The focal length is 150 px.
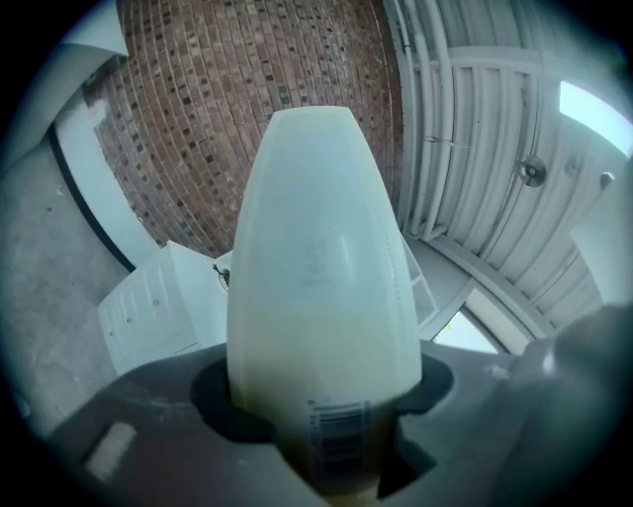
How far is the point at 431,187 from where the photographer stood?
1085mm

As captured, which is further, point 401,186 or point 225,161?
point 401,186

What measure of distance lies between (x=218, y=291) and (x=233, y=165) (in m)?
0.704

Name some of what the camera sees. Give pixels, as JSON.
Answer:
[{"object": "barcode label", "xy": [336, 436]}]

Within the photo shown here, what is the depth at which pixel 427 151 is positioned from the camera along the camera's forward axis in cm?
89.0

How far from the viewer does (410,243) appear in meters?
1.619

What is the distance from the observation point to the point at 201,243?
2.840ft

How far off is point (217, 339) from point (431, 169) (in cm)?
181.5

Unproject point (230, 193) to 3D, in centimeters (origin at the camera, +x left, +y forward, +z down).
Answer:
(54.4, 80.4, -38.1)

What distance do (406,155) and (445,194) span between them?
0.598 m

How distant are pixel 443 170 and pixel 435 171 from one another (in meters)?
0.110

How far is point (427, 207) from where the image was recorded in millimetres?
1231

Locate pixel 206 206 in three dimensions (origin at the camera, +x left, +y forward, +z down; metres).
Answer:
(0.695, 0.766, -0.301)

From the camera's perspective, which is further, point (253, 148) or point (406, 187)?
point (406, 187)

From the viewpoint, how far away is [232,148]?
663 mm

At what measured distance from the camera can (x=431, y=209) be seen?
1.129 meters

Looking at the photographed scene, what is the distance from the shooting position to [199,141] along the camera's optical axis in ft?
1.822

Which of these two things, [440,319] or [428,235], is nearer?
[440,319]
